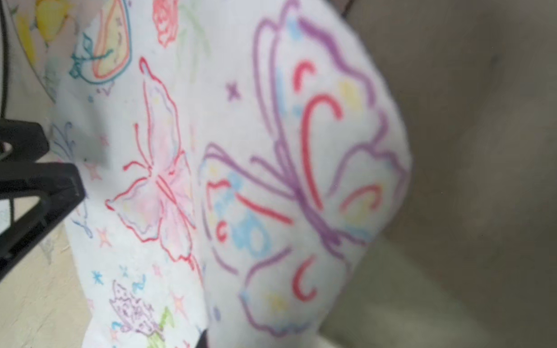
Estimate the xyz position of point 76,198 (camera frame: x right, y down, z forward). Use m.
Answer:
(-0.083, 0.009, 0.115)

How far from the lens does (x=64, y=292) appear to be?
0.162 m

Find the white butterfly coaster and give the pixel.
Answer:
(235, 189)

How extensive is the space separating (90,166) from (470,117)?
0.482 ft

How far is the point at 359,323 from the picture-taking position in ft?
0.326

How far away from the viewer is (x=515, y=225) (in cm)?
8.1

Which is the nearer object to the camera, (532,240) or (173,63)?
(532,240)

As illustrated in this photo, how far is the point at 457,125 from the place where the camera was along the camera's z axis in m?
0.081

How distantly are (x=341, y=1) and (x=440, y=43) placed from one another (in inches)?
1.05

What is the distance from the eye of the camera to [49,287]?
0.168 meters

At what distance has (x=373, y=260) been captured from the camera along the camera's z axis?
9.4 centimetres

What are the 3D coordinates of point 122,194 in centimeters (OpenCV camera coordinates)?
(-7.1, 0.8, 12.8)

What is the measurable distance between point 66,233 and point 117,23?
10.8cm

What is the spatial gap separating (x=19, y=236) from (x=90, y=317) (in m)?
0.078

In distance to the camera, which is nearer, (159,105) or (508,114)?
(508,114)

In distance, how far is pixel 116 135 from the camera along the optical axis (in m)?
0.123

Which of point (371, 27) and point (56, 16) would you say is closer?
point (371, 27)

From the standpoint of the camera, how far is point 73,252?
0.152 meters
